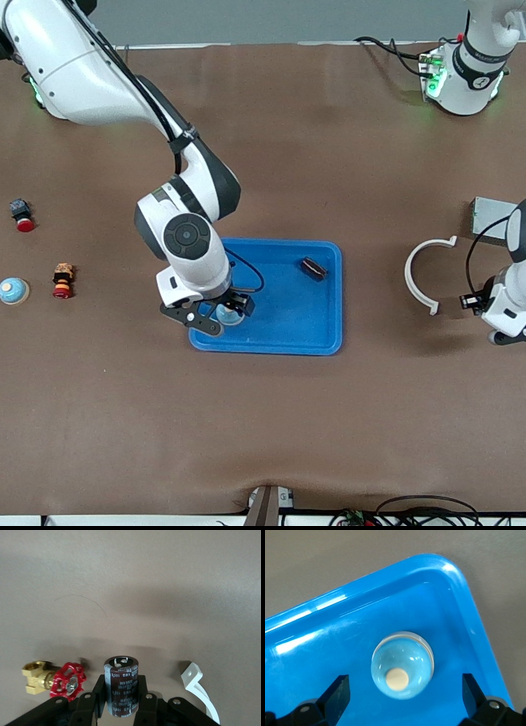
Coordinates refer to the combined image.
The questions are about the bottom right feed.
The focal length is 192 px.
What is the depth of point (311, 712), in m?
0.100
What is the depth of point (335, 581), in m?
0.205
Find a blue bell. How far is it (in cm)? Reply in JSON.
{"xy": [402, 671], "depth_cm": 16.6}
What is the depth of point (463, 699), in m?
0.145
